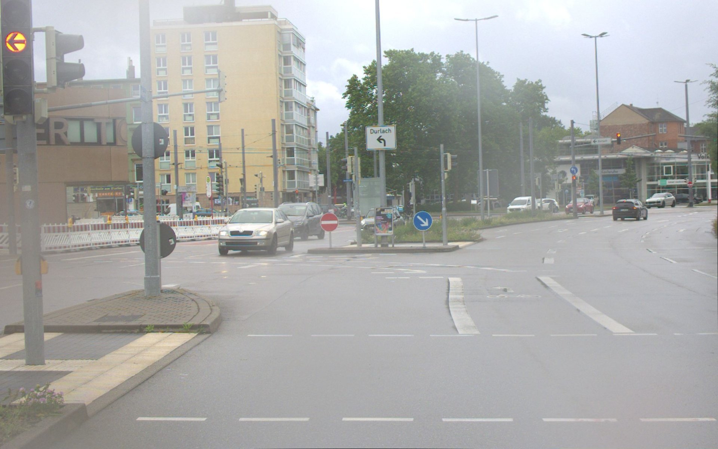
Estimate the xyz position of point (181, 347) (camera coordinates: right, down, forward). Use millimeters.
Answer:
(-1885, 1358, 13756)

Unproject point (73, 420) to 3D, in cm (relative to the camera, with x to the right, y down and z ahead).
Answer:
(-190, 134, 861)

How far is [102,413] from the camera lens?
30.7ft

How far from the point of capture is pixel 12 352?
42.9ft

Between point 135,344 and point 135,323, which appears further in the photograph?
point 135,323

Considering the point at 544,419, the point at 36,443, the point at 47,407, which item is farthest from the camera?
the point at 544,419

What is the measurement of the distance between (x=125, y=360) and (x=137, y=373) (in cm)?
106

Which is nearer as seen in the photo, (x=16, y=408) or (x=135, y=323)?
(x=16, y=408)

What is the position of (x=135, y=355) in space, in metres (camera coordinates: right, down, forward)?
(-2.24, 1.36, 12.95)

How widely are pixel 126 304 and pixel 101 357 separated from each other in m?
5.91

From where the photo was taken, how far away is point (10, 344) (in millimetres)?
14035

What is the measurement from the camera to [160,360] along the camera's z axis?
1263 centimetres

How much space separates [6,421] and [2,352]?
519 centimetres

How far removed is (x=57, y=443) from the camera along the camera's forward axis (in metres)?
7.96

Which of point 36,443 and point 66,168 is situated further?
point 66,168

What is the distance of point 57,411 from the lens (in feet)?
28.3

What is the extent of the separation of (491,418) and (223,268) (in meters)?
21.7

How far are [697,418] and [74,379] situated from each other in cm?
532

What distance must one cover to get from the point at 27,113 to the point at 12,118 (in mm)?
957

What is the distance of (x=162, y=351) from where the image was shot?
1330 cm

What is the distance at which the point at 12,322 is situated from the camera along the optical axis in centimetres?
1691

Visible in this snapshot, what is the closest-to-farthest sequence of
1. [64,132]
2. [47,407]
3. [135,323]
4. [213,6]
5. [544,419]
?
[47,407] < [544,419] < [213,6] < [135,323] < [64,132]

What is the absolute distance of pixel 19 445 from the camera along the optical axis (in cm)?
740
